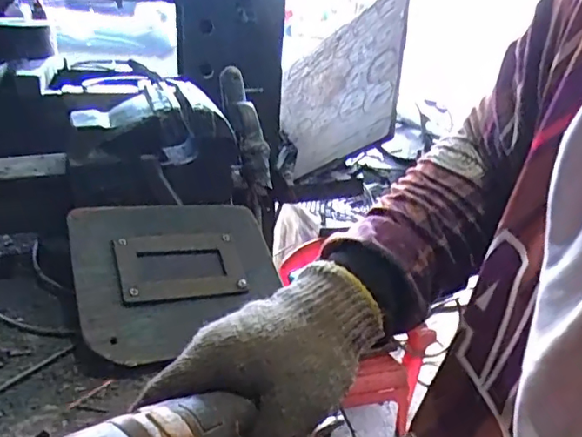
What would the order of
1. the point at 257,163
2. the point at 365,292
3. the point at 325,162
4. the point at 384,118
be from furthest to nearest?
the point at 325,162 > the point at 384,118 > the point at 257,163 > the point at 365,292

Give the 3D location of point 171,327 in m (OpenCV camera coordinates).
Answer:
(-0.117, 0.107, 0.527)

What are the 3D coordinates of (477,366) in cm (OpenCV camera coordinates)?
(10.2, 8.1, 29.5)

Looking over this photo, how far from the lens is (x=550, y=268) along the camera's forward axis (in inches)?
8.41

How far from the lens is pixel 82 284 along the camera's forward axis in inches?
20.53

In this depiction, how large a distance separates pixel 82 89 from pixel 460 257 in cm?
107.4

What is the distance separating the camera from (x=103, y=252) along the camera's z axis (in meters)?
0.556

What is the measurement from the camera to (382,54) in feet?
4.026

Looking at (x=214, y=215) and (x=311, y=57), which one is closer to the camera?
(x=214, y=215)

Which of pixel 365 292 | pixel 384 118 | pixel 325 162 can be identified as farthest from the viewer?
pixel 325 162

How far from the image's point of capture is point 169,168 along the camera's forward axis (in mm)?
639

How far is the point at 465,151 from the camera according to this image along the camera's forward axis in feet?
1.272

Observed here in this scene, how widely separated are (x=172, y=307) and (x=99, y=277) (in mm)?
78

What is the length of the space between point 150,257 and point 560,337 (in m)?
0.454

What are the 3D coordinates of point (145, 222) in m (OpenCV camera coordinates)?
(-0.161, 0.004, 0.597)

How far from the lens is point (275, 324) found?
11.79 inches

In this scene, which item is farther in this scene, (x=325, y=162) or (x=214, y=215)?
(x=325, y=162)

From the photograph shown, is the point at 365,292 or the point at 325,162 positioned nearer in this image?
the point at 365,292

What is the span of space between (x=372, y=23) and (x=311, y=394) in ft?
3.859

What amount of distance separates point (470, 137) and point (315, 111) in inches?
39.44

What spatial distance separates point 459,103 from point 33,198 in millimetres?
1292

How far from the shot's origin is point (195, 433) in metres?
0.253

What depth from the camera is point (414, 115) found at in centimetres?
154.9
